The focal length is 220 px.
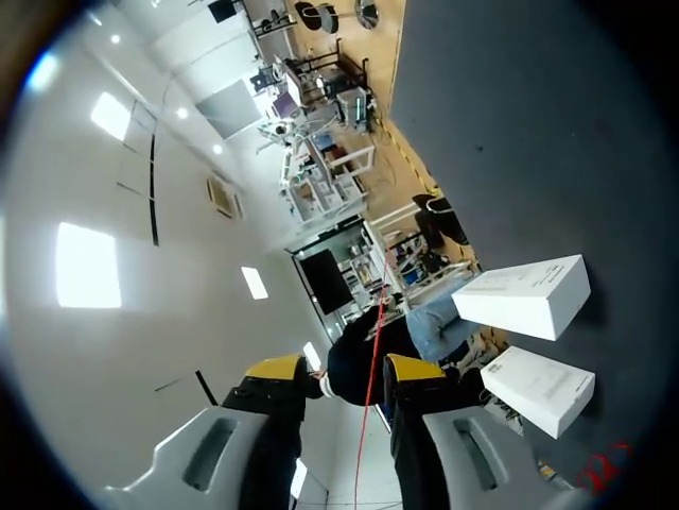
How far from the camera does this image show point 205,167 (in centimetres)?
331.0

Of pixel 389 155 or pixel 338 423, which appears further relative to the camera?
pixel 338 423

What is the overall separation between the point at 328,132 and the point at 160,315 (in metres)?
4.955

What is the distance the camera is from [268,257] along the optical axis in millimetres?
4985

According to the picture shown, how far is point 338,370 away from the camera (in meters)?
1.147

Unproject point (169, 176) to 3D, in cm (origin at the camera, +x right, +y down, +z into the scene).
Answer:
(-232.0, -109.1, 211.1)

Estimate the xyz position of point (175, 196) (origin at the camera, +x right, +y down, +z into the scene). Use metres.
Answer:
(-2.194, -0.824, 2.188)

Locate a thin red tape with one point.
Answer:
(366, 408)

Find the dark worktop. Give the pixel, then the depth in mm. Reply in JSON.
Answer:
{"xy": [509, 139], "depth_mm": 223}

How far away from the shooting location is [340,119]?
2242 millimetres

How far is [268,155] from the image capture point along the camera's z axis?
4.827 metres

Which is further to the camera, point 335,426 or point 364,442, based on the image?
point 335,426

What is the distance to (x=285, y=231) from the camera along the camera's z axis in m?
4.929

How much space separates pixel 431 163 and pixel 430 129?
0.092m

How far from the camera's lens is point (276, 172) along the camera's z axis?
4.826 m

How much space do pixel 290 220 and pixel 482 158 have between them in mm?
4880

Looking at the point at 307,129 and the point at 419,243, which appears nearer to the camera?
the point at 307,129

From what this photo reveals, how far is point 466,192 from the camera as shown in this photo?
1.308ft

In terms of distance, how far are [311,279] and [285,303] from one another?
106.95 inches
